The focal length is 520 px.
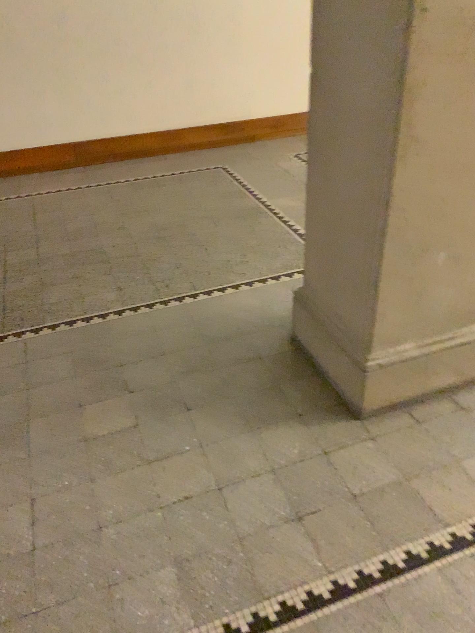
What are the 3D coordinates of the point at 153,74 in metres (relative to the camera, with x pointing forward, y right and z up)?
(4.77, -0.76, 2.14)

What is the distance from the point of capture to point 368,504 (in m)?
1.69

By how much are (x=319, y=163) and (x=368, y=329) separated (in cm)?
64

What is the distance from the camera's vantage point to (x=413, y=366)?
1939mm

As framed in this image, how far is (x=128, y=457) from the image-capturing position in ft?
6.20

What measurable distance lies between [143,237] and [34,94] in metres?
2.05

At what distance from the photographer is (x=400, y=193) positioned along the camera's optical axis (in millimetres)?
1545

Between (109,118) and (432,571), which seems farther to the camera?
(109,118)

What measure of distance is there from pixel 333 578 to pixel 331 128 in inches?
56.7

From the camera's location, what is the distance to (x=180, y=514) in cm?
168

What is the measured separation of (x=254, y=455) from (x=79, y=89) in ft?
13.0

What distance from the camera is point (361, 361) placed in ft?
6.31

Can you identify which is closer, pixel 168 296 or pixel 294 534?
pixel 294 534

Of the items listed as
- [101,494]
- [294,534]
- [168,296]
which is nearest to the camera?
[294,534]

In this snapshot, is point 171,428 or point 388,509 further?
point 171,428

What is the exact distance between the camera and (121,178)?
4.57 meters

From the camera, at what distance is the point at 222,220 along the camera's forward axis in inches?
146

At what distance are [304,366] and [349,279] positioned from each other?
52 centimetres

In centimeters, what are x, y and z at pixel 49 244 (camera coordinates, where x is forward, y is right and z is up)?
(349, -124, 43)

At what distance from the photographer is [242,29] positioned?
4.91m

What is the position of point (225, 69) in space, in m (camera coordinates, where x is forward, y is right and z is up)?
(4.98, -0.11, 2.29)

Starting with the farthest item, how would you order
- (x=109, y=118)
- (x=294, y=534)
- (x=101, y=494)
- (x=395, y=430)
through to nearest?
(x=109, y=118) > (x=395, y=430) > (x=101, y=494) > (x=294, y=534)

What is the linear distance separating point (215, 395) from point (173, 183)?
268 centimetres
